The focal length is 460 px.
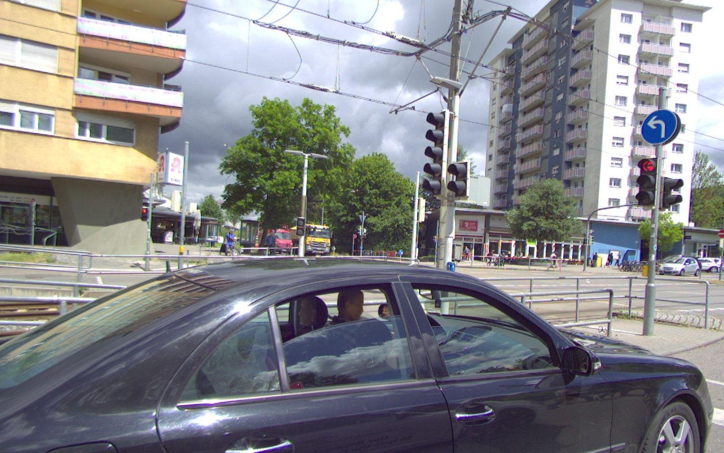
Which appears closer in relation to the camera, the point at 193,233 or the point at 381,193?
the point at 193,233

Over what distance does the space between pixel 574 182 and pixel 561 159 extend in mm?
4234

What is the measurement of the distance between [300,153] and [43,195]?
573 inches

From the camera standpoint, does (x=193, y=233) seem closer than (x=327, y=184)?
No

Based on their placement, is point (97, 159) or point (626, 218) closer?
point (97, 159)

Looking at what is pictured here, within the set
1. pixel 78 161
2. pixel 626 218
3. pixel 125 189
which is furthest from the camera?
pixel 626 218

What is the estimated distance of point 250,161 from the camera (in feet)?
98.1

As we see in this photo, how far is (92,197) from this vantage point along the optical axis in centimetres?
2363

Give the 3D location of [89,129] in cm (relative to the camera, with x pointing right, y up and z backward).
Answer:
(-1632, 555, -2783)

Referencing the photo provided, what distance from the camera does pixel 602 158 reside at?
6379 cm

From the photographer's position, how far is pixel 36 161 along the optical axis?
70.6 ft

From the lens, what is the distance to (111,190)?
78.8 ft

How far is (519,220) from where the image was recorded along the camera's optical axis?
4962 centimetres

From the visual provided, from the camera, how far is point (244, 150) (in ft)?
95.0

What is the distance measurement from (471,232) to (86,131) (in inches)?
1800

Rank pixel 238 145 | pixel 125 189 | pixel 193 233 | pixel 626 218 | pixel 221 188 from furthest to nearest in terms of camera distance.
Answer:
pixel 626 218 → pixel 193 233 → pixel 221 188 → pixel 238 145 → pixel 125 189

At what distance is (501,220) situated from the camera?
58.5 metres

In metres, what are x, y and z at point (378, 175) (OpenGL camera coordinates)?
(2.37, 6.72, -63.42)

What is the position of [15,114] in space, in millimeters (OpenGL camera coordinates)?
(-15849, 4869, -21325)

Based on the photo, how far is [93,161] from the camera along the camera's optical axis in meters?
22.5

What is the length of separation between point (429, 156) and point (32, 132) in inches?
853

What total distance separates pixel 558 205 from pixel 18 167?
4560cm

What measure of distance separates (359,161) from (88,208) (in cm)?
4468
